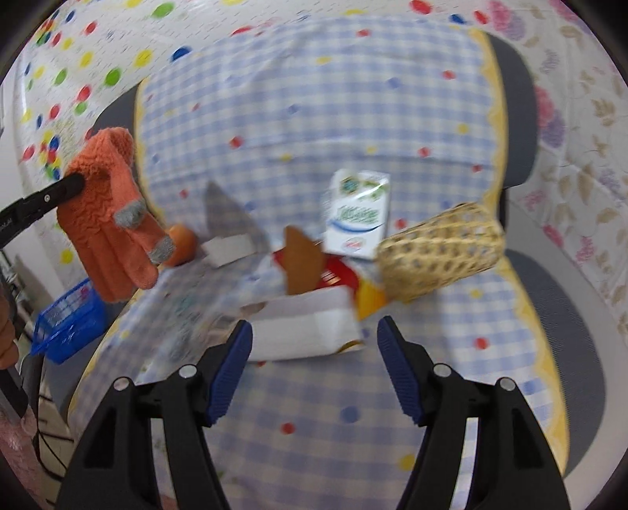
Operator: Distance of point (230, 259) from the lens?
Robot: I'd say 33.9 cm.
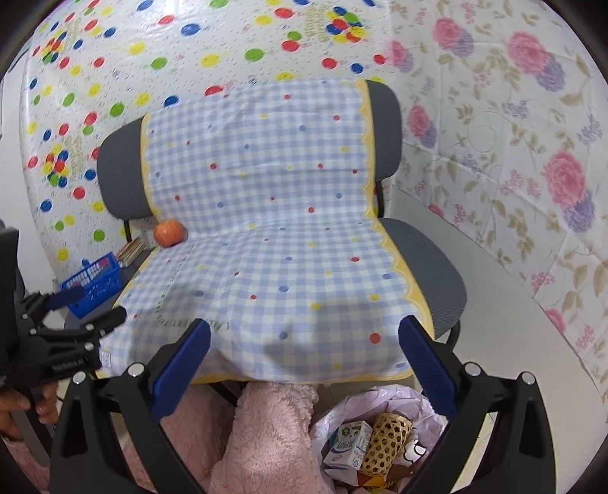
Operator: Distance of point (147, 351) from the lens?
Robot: I'd say 27.4 cm.
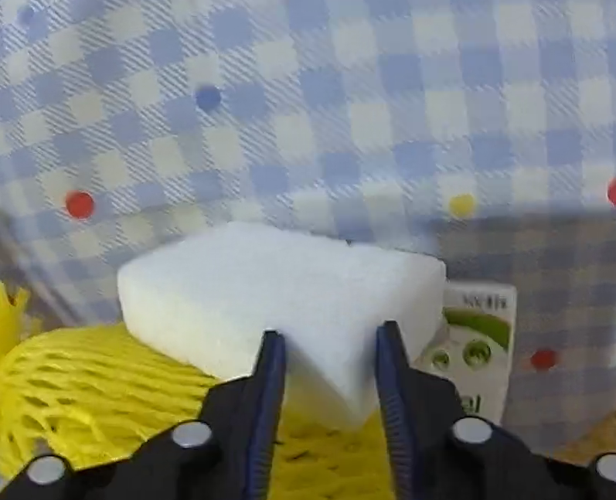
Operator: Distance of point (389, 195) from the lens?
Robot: I'd say 19.3 cm.
